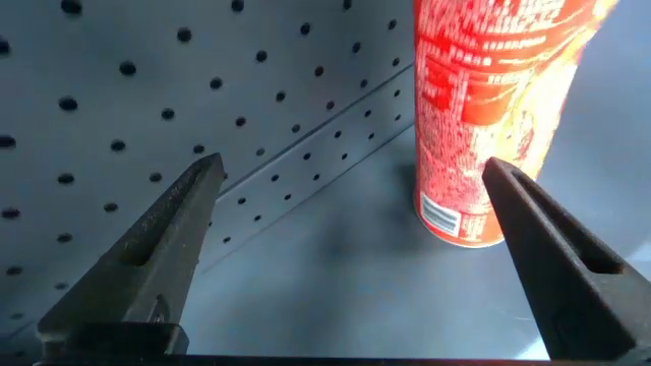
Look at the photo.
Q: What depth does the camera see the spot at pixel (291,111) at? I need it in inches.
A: 7.1 in
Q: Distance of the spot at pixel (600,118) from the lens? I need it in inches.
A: 9.4 in
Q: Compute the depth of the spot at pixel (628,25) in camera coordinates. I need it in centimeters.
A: 28.8 cm
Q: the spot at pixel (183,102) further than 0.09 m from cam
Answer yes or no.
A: yes
